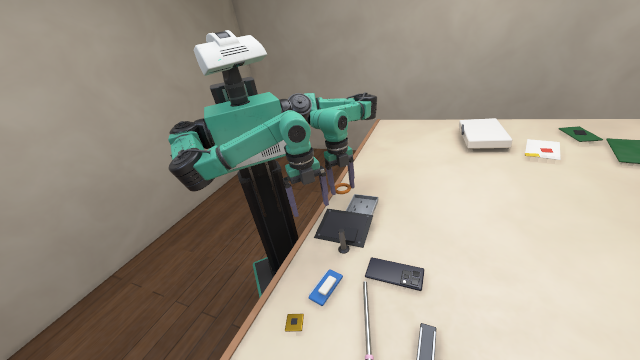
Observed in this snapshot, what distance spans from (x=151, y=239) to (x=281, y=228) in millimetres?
1602

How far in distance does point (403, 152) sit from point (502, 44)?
5.420 ft

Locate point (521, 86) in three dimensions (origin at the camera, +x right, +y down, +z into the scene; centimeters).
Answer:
(173.2, -80.4, 225.9)

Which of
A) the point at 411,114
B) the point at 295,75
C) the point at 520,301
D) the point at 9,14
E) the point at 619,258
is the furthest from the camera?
the point at 295,75

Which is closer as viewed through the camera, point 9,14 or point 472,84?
point 9,14

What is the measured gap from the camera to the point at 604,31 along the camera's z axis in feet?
6.232

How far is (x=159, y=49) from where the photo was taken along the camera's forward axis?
2208 millimetres

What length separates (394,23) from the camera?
238.2cm

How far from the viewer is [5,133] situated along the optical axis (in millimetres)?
1475

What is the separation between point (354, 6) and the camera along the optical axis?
2.436 m

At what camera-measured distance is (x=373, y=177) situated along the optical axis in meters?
1.201

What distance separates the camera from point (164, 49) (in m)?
2.247

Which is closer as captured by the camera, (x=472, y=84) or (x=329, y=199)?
(x=329, y=199)

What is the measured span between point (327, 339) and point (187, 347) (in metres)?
1.250

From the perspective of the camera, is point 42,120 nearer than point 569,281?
No

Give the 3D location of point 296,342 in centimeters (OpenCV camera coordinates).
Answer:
(-5.6, 39.0, 63.0)

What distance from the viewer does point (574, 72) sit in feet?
6.820

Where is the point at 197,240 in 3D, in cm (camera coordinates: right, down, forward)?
(-103.9, 51.3, 223.0)

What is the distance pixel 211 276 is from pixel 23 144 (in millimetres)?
1358

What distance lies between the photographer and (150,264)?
2.067 meters

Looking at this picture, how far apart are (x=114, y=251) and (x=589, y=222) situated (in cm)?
274.4

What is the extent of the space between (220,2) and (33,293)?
9.446 feet

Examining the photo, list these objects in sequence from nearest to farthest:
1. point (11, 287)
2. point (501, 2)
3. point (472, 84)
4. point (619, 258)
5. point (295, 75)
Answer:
point (619, 258), point (11, 287), point (501, 2), point (472, 84), point (295, 75)
